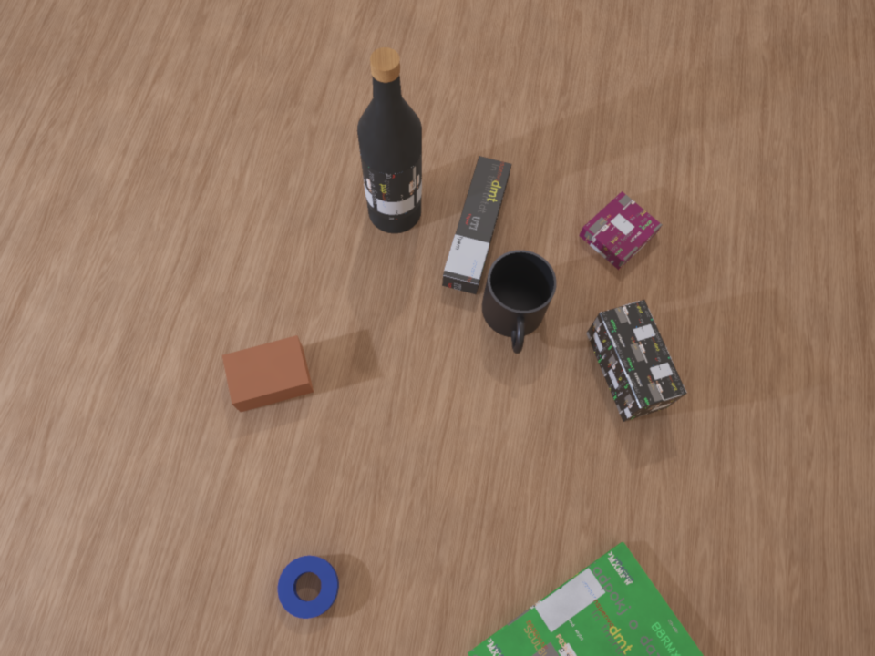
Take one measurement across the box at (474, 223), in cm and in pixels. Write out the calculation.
True span ≈ 4.8 cm
Edges: (459, 219), (493, 229)
Span in the image = √((493 − 459)² + (229 − 219)²) = 35 px
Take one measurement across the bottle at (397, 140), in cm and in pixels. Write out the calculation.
True span ≈ 7.2 cm
Edges: (358, 140), (421, 140)
Span in the image = 421 − 358 = 63 px
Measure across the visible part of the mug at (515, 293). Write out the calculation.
True span ≈ 11.3 cm
Edges: (498, 333), (534, 253)
Span in the image = √((534 − 498)² + (333 − 253)²) = 88 px
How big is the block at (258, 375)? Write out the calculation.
True span ≈ 9.8 cm
Edges: (228, 384), (307, 363)
Span in the image = √((307 − 228)² + (384 − 363)²) = 82 px
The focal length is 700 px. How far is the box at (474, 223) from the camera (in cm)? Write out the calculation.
Distance = focal length × true span / span in the image = 700 × 4.8 / 35 = 96.0 cm
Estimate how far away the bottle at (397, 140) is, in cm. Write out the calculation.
Distance = focal length × true span / span in the image = 700 × 7.2 / 63 = 80.0 cm
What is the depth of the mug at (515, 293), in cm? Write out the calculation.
Distance = focal length × true span / span in the image = 700 × 11.3 / 88 = 89.9 cm
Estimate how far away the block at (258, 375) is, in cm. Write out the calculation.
Distance = focal length × true span / span in the image = 700 × 9.8 / 82 = 83.7 cm
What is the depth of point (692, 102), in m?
1.066
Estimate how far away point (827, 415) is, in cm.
89.8
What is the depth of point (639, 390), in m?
0.826
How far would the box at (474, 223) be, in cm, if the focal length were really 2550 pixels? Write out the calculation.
Distance = focal length × true span / span in the image = 2550 × 4.8 / 35 = 349.7 cm
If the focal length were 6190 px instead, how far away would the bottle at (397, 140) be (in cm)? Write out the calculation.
Distance = focal length × true span / span in the image = 6190 × 7.2 / 63 = 707.4 cm
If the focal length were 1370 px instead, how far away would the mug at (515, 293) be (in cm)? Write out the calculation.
Distance = focal length × true span / span in the image = 1370 × 11.3 / 88 = 175.9 cm
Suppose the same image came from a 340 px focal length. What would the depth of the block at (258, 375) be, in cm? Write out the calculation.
Distance = focal length × true span / span in the image = 340 × 9.8 / 82 = 40.6 cm
